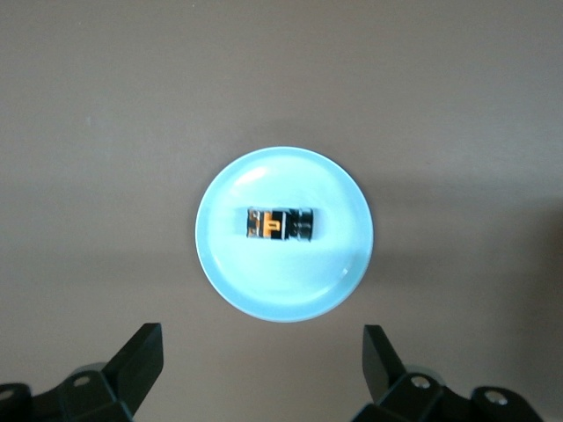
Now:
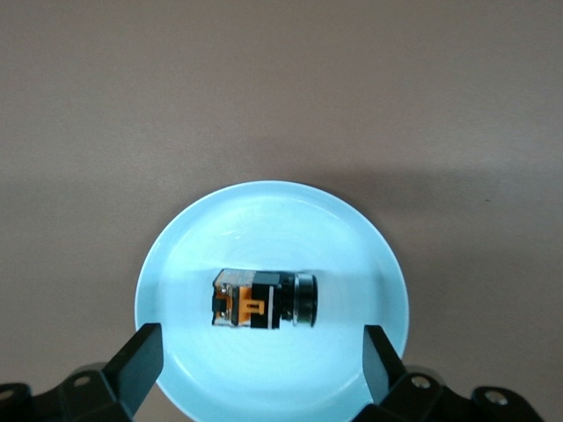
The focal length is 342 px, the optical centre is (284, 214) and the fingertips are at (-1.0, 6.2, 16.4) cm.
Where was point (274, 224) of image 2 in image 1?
[286, 176]
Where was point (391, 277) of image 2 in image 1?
[362, 211]
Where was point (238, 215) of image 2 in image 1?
[263, 170]
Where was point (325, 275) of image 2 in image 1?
[319, 211]
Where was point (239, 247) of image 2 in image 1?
[263, 191]
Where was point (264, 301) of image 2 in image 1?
[279, 221]
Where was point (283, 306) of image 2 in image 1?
[291, 227]
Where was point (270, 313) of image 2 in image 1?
[283, 229]
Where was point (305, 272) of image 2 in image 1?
[306, 208]
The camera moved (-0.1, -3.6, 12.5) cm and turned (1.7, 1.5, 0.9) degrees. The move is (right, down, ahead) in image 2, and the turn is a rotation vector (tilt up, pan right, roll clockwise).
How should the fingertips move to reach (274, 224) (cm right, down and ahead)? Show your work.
Match in image 1: (286, 176)
Lens distortion: small
Corrected for the turn = (286, 176) rotated by (-1.7, -1.5, -0.9) degrees = (277, 186)
Disparity in y = 186 - 224 = -38 px
Pixels from centre = 186 - 214 = -28 px
Depth = (focal length * move down - pixels from centre * move ahead) / disparity = (342 * (-3.6) - (-28) * 12.5) / (-38) = (-1231.2 - (-350)) / (-38) = -881.2 / (-38) = 23.2 cm
Right of the camera = (x - centre x) * depth / focal length = (274 - 284) * 23.2 / 342 = -0.7 cm
Down from the camera = (y - centre y) * depth / focal length = (224 - 214) * 23.2 / 342 = 0.7 cm
From the fingertips = (right, down, depth) - fingertips = (-0.7, 0.7, 23.2) - (-1.0, 6.2, 16.4) = (0.3, -5.5, 6.8) cm
Would closing now pinch that exact spot? no
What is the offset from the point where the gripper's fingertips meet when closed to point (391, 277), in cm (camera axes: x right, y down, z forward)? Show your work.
Match in image 1: (362, 211)
Lens distortion: small
Corrected for the turn = (362, 211) rotated by (-1.7, -1.5, -0.9) degrees = (353, 220)
Disparity in y = 220 - 277 = -57 px
Pixels from centre = 220 - 214 = 6 px
Depth = (focal length * move down - pixels from centre * move ahead) / disparity = (342 * (-3.6) - 6 * 12.5) / (-57) = (-1231.2 - 75) / (-57) = -1306.2 / (-57) = 22.9 cm
Right of the camera = (x - centre x) * depth / focal length = (391 - 284) * 22.9 / 342 = 7.2 cm
Down from the camera = (y - centre y) * depth / focal length = (277 - 214) * 22.9 / 342 = 4.2 cm
From the fingertips = (right, down, depth) - fingertips = (7.2, 4.2, 22.9) - (-1.0, 6.2, 16.4) = (8.2, -2.0, 6.5) cm
Would closing now pinch that exact spot? no
